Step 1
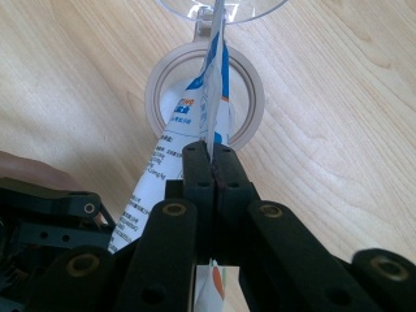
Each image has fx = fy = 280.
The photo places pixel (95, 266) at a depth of 0.054 m.
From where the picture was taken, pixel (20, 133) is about 0.261 m away.
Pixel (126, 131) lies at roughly 0.271 m from the camera.
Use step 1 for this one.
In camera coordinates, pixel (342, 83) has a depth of 0.292 m.
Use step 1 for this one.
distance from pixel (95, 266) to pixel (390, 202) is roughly 0.318 m
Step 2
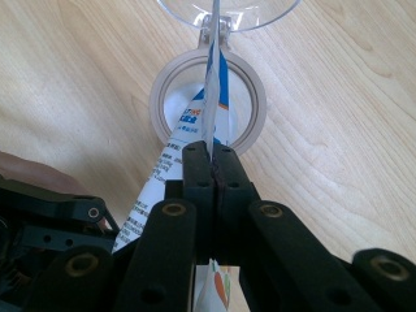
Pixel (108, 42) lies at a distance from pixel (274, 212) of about 0.264 m.
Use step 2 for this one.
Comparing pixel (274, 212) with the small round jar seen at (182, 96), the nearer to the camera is pixel (274, 212).
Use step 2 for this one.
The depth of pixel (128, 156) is 0.275 m.
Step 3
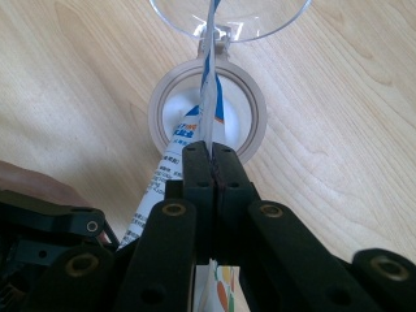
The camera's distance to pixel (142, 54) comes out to 0.274 m.
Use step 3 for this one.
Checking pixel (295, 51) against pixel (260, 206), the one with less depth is pixel (260, 206).
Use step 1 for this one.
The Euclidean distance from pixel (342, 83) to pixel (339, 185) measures 0.101 m.
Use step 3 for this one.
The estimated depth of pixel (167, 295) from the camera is 0.047 m.
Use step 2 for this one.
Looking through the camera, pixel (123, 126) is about 0.275 m away.
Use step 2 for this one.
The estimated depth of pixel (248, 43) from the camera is 0.287 m.
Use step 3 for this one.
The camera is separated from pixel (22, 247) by 0.116 m.
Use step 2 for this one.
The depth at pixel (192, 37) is 0.282 m.
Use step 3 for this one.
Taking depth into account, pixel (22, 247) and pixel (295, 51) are 0.281 m apart.
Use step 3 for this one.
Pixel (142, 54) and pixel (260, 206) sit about 0.241 m from each other.
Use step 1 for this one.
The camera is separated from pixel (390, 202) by 0.298 m.
